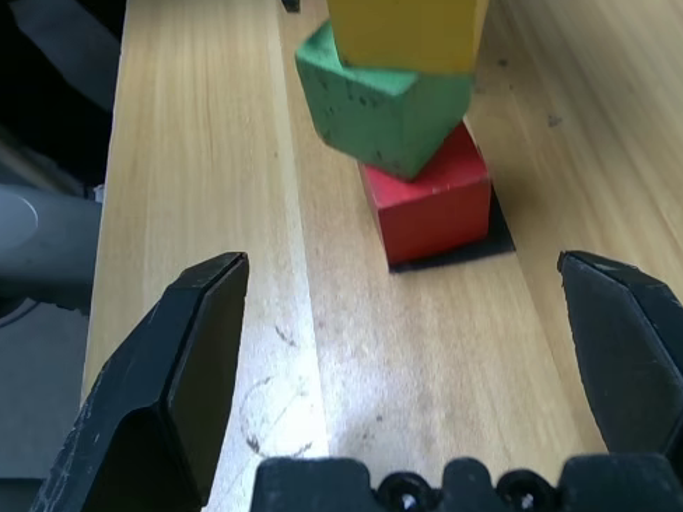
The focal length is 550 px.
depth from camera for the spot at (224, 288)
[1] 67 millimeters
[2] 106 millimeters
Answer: 2
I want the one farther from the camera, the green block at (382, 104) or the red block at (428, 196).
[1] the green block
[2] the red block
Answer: 2
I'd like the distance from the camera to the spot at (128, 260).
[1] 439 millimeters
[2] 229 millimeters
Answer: 2
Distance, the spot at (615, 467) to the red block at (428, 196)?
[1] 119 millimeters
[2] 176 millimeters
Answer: 1
